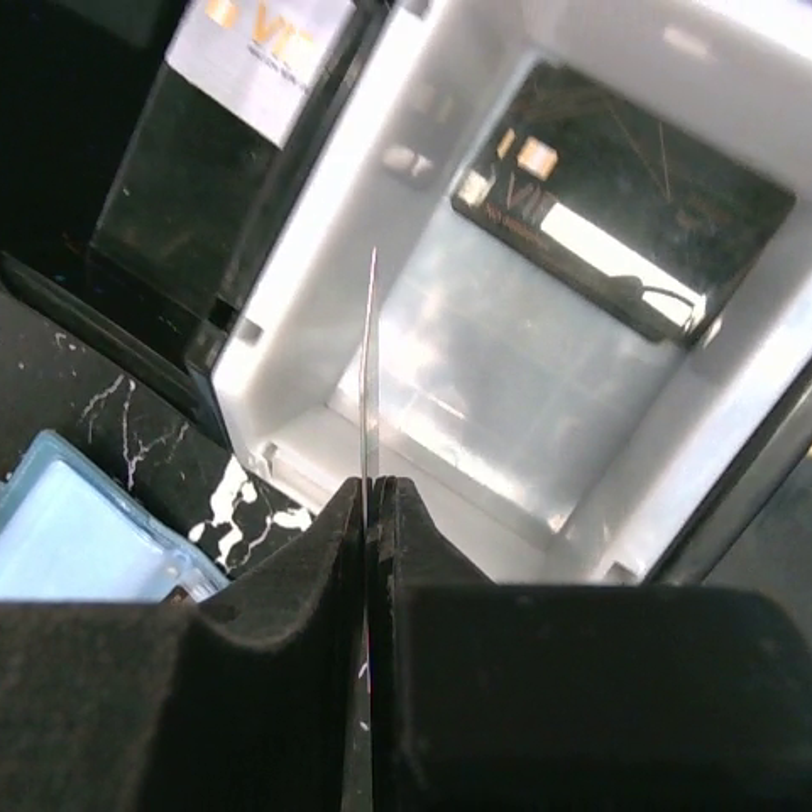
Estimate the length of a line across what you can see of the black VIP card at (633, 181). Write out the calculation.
True size: about 5.7 cm
Endpoints: (566, 284), (670, 126)
Size in the image = sqrt((670 - 566)^2 + (284 - 126)^2) = 189 px
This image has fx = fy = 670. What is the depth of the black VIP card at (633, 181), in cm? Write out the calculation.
Depth = focal length * true size / size in the image = 670 * 5.7 / 189 = 20.2 cm
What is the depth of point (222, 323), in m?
0.179
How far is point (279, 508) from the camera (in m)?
0.268
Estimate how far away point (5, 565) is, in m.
0.290
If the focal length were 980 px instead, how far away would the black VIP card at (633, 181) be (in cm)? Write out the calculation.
Depth = focal length * true size / size in the image = 980 * 5.7 / 189 = 29.6 cm
